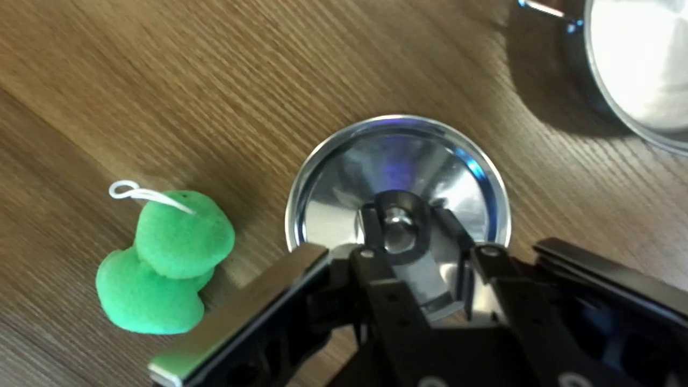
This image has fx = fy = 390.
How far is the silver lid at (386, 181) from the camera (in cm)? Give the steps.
Real span ~ 8.9 cm
Endpoints: (293, 184), (501, 178)
Span in the image = sqrt((501 - 293)**2 + (184 - 178)**2) = 208 px
Distance from the camera = focal length * real span / span in the image = 390 * 8.9 / 208 = 16.7 cm
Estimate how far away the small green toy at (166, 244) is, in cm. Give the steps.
Real span ~ 6.3 cm
Endpoints: (153, 334), (175, 191)
Span in the image = sqrt((175 - 153)**2 + (334 - 191)**2) = 145 px
Distance from the camera = focal length * real span / span in the image = 390 * 6.3 / 145 = 16.9 cm
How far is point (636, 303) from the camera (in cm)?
10.1
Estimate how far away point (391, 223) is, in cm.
15.9
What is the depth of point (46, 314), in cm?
20.4
